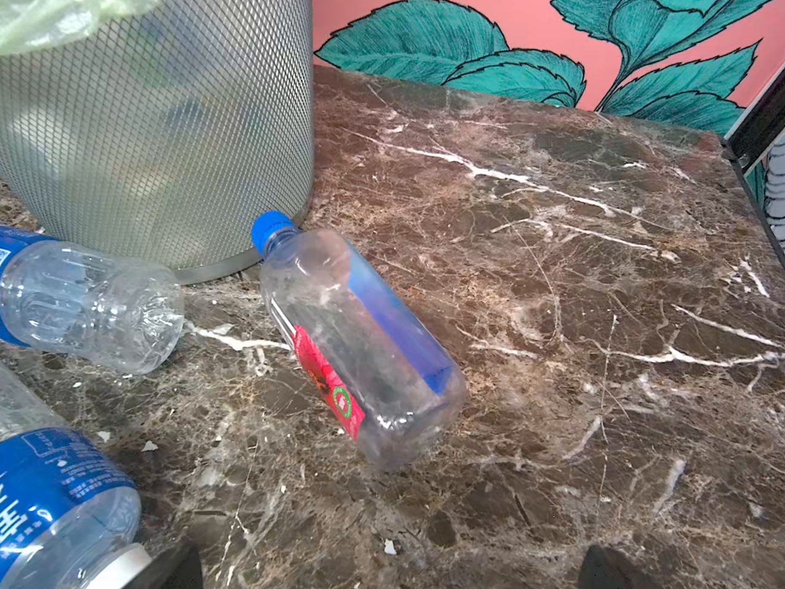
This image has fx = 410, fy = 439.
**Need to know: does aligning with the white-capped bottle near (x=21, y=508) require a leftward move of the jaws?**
yes

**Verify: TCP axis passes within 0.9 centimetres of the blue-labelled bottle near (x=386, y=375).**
no

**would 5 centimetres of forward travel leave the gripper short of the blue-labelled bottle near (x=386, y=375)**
yes

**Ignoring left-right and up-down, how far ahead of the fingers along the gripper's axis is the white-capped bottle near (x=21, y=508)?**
The forward offset of the white-capped bottle near (x=21, y=508) from the gripper's fingertips along the gripper's axis is 5.3 centimetres.

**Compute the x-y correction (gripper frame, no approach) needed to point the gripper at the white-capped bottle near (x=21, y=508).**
To center the white-capped bottle near (x=21, y=508) on the tool axis, the gripper moves 14.2 centimetres left and 3.9 centimetres down.

